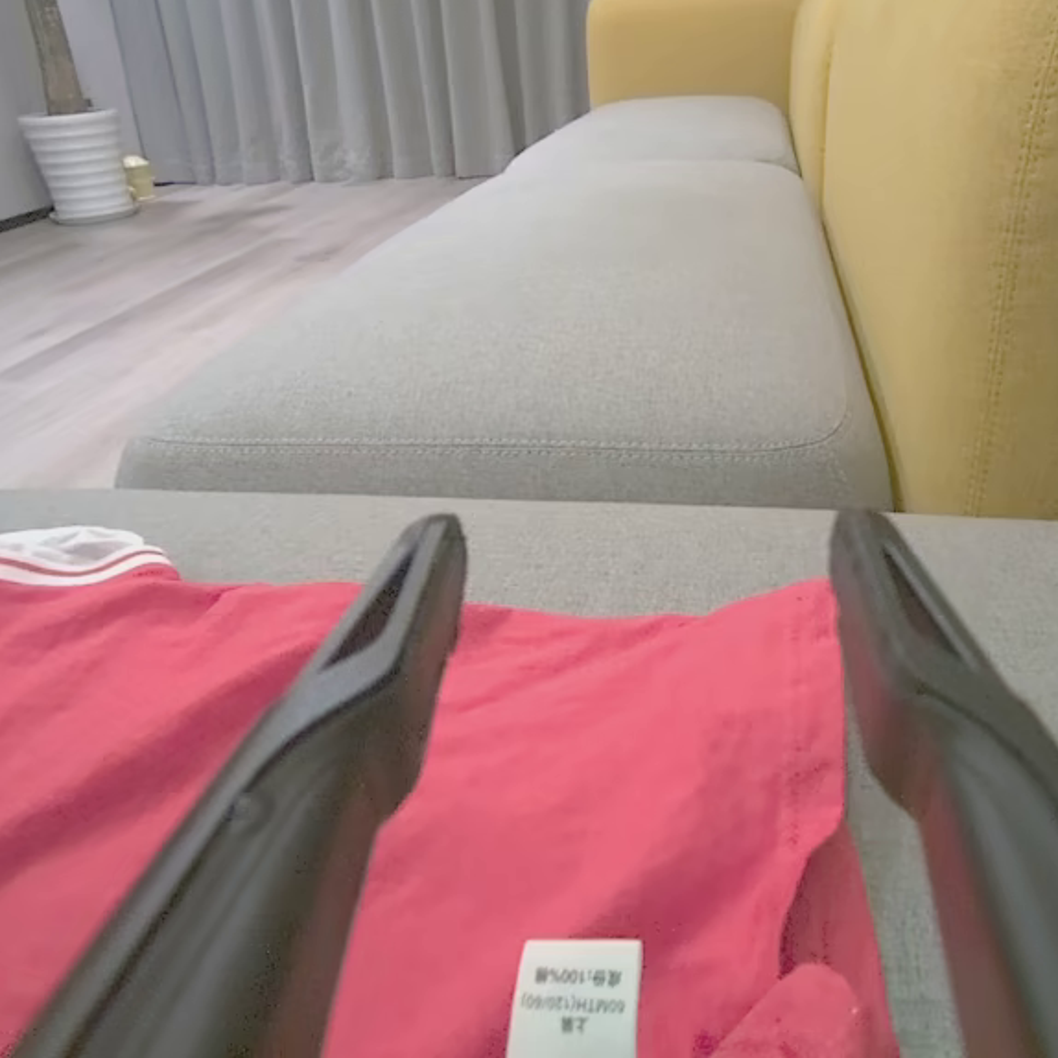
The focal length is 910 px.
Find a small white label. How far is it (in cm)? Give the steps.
Location: (581, 972)
Edge pixels: (515, 999), (636, 999)
Size in pixels = 636 - 515 = 121 px
Physical size ≈ 2.4 cm
Depth = focal length × physical size / size in pixels = 910 × 2.4 / 121 = 18.0 cm
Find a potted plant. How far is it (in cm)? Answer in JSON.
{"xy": [72, 120], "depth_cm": 310.7}
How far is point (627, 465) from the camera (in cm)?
59.2
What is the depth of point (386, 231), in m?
2.877
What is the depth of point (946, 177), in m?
0.540
